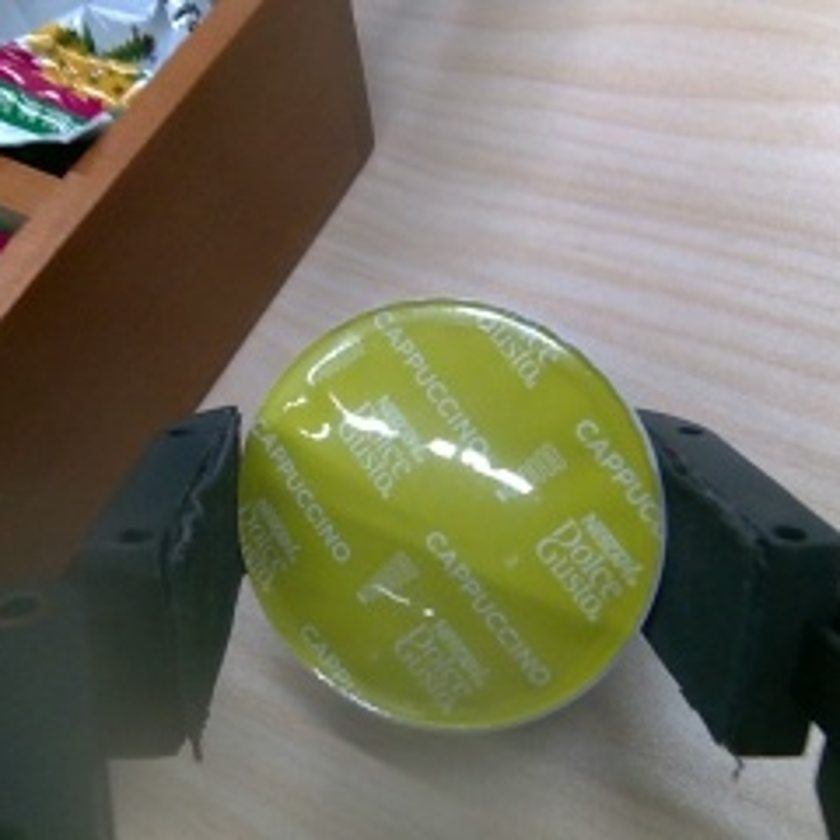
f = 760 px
The green-lidded coffee capsule @ 453,491 measures 48 millimeters across.
